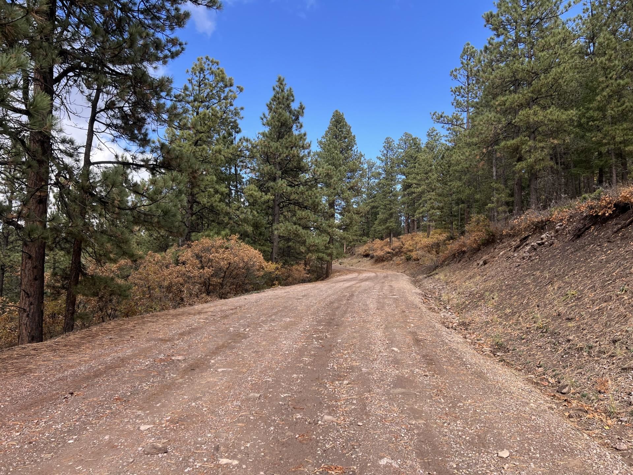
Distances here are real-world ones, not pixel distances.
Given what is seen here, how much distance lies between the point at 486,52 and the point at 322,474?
74.7 ft

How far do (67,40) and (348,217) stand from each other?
1935 cm

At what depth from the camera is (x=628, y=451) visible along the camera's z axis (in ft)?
8.45

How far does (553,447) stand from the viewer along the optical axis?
2611 millimetres

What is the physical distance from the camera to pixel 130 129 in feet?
21.8

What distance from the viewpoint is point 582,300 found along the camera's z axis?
5543mm

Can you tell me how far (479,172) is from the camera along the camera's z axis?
18.3m

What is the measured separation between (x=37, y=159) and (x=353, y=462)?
22.2 ft

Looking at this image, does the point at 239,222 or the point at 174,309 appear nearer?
the point at 174,309

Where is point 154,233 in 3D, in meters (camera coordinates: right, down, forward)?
(-3.77, -0.10, 6.94)

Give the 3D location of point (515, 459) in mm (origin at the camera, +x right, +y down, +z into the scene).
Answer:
(1630, 1818, 2432)

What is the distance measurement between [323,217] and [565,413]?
61.5ft

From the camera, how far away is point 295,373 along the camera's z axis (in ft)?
13.3

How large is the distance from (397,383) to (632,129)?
61.9 feet

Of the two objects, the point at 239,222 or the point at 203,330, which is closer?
the point at 203,330

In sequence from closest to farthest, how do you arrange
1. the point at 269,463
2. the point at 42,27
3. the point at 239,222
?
the point at 269,463 → the point at 42,27 → the point at 239,222

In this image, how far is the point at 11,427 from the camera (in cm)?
270

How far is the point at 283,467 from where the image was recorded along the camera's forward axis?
7.59ft

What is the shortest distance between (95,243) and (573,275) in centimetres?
1002

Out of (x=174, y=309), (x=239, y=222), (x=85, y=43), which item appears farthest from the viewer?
(x=239, y=222)

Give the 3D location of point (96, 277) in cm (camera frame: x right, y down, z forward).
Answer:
(-504, 92, 681)

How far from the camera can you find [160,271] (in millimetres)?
10734
